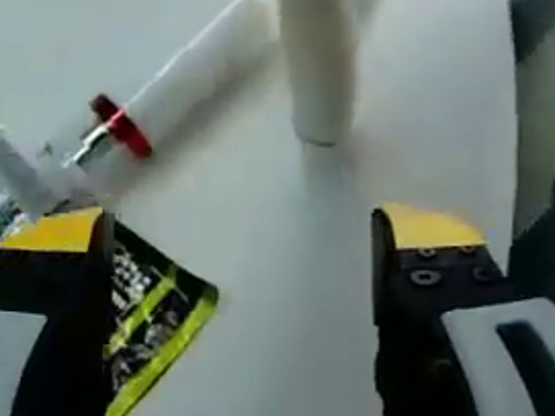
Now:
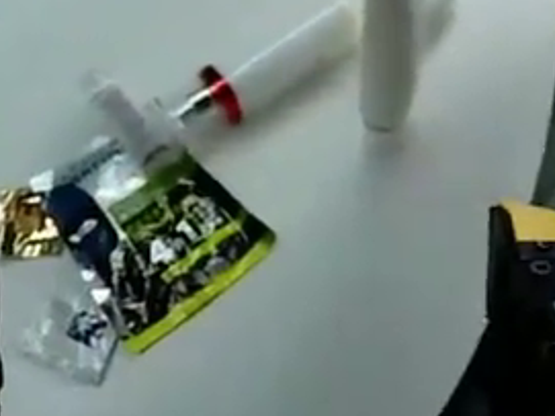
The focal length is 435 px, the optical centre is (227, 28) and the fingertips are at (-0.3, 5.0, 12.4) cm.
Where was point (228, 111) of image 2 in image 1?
[132, 147]
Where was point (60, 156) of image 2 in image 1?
out of view
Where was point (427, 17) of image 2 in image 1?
out of view
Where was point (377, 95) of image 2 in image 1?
[310, 100]
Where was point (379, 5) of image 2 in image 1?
out of view
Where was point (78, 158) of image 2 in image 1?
out of view
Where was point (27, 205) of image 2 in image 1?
out of view
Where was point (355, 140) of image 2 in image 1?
[291, 160]
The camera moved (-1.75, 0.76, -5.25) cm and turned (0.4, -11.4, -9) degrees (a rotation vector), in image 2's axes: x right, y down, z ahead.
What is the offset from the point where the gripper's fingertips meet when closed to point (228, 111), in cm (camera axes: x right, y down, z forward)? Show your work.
In image 1: (132, 147)
Lens distortion: too large to triangulate
Depth by eye ≈ 29.6 cm
Right of the camera = (x − centre x) × depth / focal length = (228 − 227) × 29.6 / 435 = 0.1 cm
Down from the camera = (y − centre y) × depth / focal length = (111 − 28) × 29.6 / 435 = 5.6 cm
Offset = (right, down, depth) − fingertips = (0.1, 5.6, 29.6) − (-0.3, 5.0, 12.4) = (0.4, 0.6, 17.2) cm
Would closing now pinch that exact spot? no
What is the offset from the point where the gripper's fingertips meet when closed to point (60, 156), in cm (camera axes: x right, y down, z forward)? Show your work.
In image 1: out of view, so can't triangulate
Depth by eye ≈ 32.0 cm
Right of the camera ≈ -13.5 cm
Down from the camera ≈ 10.3 cm
Offset = (right, down, depth) − fingertips = (-13.5, 10.3, 32.0) − (-0.3, 5.0, 12.4) = (-13.2, 5.3, 19.6) cm
Would closing now pinch that exact spot? no
